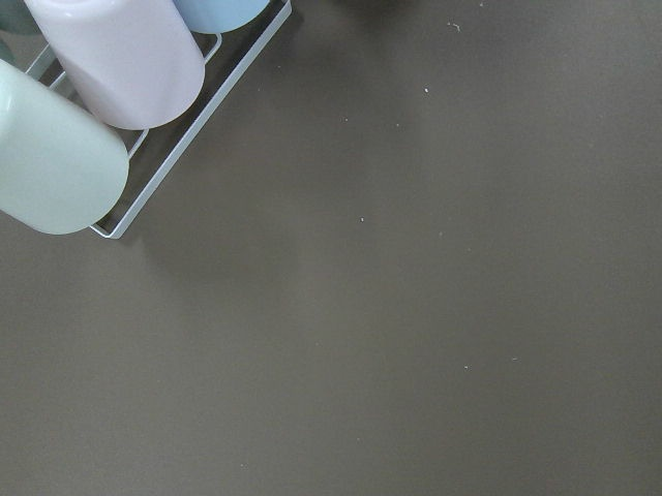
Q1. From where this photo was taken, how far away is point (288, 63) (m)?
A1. 0.373 m.

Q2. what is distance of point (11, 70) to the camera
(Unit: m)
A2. 0.220 m.

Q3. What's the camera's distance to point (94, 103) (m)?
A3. 0.265 m.

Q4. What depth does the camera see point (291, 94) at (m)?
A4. 0.371 m.

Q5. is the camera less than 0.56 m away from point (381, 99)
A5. Yep.

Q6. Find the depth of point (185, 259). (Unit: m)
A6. 0.366 m.

